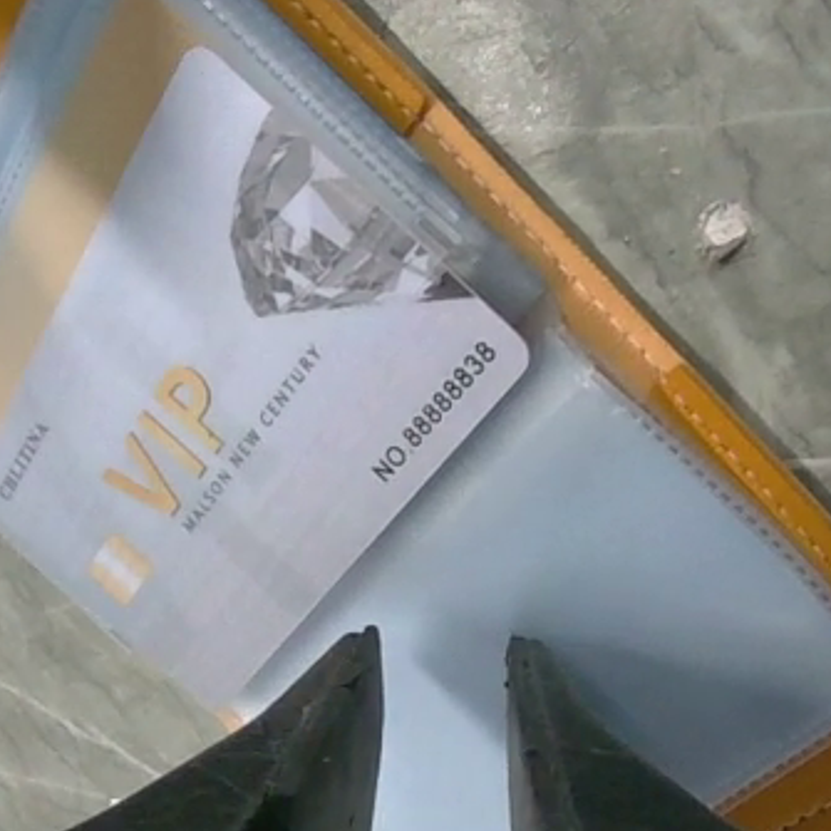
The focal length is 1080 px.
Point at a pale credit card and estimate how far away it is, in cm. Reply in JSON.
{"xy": [261, 365], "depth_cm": 14.1}
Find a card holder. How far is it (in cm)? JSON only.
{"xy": [611, 529], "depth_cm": 14.0}
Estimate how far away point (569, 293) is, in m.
0.131
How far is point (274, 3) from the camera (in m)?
0.129
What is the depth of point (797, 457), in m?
0.129
